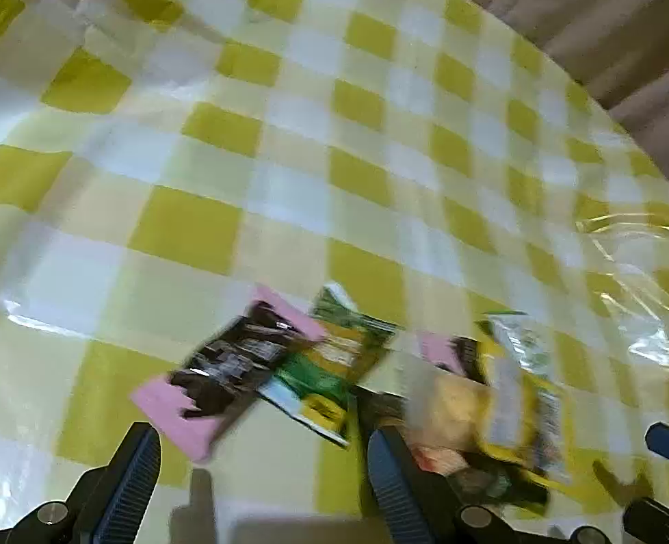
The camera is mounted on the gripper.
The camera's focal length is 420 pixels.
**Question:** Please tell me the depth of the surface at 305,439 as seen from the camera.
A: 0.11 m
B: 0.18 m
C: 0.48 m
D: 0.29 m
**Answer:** B: 0.18 m

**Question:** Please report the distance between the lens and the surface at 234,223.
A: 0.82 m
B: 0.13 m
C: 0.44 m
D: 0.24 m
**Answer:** D: 0.24 m

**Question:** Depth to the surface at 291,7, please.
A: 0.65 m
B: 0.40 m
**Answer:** B: 0.40 m

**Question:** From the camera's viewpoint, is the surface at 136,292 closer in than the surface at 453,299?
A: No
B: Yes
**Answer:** B: Yes

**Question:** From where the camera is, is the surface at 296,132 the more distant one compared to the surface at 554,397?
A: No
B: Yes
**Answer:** B: Yes

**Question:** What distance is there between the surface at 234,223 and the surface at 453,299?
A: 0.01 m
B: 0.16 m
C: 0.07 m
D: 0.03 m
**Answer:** B: 0.16 m

